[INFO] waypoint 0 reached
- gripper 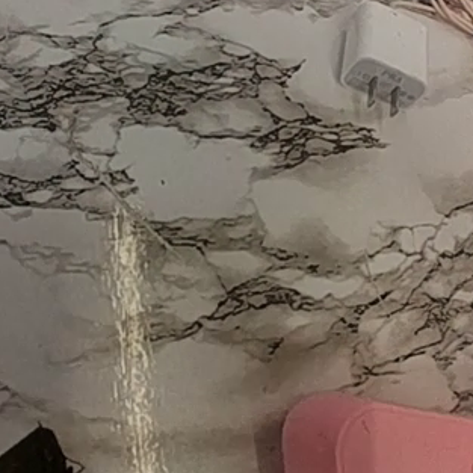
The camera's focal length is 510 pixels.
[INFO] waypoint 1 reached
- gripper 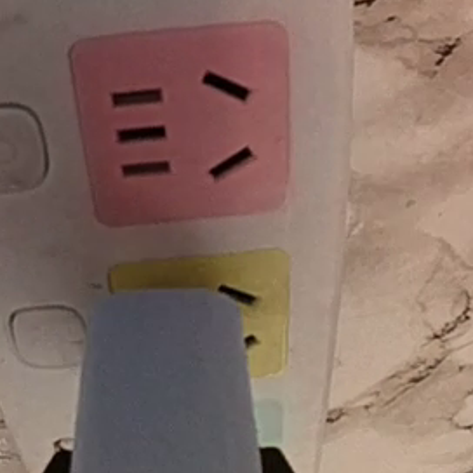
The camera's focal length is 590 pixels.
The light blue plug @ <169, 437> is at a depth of 0.076 m.
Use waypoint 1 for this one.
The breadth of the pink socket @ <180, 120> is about 0.034 m.
